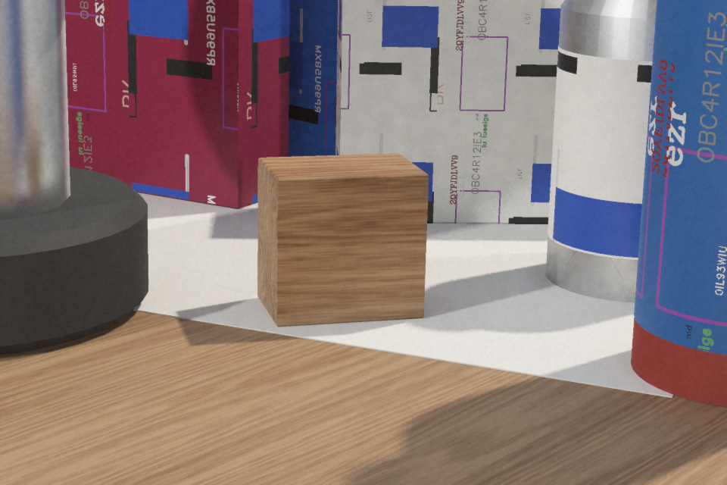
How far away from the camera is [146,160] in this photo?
637 millimetres

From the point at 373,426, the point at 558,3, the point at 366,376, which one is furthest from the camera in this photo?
the point at 558,3

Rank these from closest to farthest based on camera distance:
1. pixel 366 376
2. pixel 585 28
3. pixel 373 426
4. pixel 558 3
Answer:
pixel 373 426 → pixel 366 376 → pixel 585 28 → pixel 558 3

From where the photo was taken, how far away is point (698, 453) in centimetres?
38.2

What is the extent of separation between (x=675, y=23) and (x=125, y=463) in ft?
0.61

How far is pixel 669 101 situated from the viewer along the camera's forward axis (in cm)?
40.9

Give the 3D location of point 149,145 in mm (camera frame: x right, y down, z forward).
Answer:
(-91, -41, 635)

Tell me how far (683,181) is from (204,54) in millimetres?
261

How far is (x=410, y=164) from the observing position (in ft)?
1.59

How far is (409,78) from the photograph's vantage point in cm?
58.8

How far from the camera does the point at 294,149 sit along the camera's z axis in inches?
26.47

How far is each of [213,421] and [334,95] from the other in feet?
0.91

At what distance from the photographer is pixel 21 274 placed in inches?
17.08

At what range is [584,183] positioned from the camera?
504 mm

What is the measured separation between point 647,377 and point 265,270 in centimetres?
13.0

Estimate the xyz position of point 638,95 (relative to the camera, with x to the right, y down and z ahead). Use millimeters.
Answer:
(90, -48, 488)

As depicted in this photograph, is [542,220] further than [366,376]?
Yes

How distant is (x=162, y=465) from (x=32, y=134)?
13.5cm

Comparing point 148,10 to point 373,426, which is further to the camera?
point 148,10

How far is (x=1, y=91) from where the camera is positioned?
1.460 feet

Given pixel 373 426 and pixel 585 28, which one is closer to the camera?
pixel 373 426

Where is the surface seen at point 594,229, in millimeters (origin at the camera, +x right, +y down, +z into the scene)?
(78, -4, 505)
